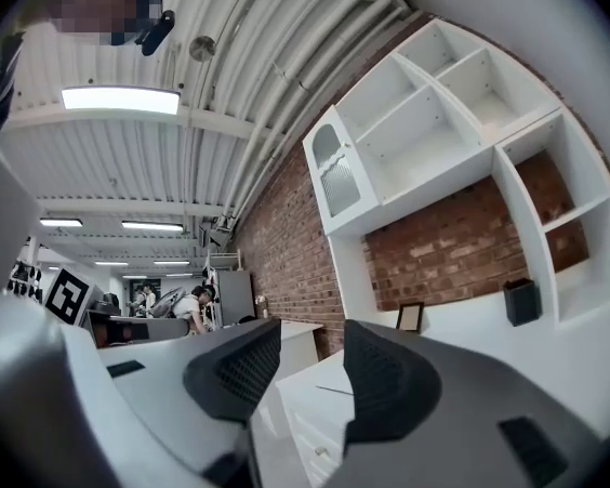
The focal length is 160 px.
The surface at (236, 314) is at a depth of 2.12 metres.
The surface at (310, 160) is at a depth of 0.84 metres.
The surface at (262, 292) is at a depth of 2.16 metres.
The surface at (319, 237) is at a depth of 1.25 metres.
